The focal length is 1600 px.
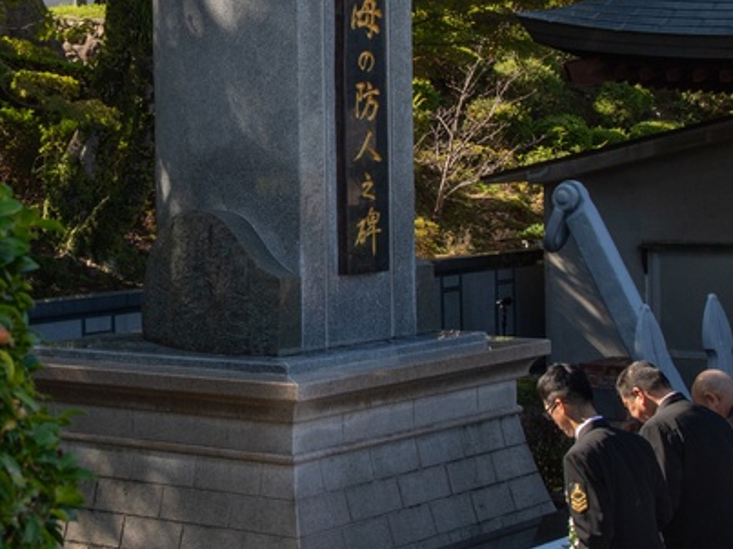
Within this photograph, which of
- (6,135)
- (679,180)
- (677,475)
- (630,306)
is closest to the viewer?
(677,475)

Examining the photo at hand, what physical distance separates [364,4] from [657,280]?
7.80 m

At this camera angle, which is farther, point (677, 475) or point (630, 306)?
point (630, 306)

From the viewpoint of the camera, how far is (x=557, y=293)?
17048mm

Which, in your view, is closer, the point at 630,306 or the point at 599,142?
the point at 630,306

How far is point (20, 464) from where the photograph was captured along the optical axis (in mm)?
4217

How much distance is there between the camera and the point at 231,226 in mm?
8715

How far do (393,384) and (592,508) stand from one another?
2.32m

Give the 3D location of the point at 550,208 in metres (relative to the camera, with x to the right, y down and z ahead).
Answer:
(1.64, -0.60, 14.43)

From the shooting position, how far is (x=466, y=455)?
9.42 metres

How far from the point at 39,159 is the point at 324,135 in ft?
43.0

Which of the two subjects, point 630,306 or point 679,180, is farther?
point 679,180

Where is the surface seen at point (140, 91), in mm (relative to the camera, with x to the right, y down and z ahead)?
(-2629, -2128, 18448)

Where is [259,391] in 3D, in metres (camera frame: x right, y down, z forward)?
(-0.54, 0.59, 8.06)

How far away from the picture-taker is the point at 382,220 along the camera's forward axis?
917cm

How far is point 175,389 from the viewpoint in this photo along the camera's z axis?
8.38 meters

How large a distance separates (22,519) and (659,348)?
23.6 ft

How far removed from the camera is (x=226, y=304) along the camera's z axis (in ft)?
28.7

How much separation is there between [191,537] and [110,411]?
33.7 inches

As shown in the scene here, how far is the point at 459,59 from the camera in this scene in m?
21.5

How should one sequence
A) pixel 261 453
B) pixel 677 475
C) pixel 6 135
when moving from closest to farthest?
pixel 677 475
pixel 261 453
pixel 6 135

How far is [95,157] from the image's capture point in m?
19.5

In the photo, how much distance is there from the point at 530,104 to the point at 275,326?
56.6ft
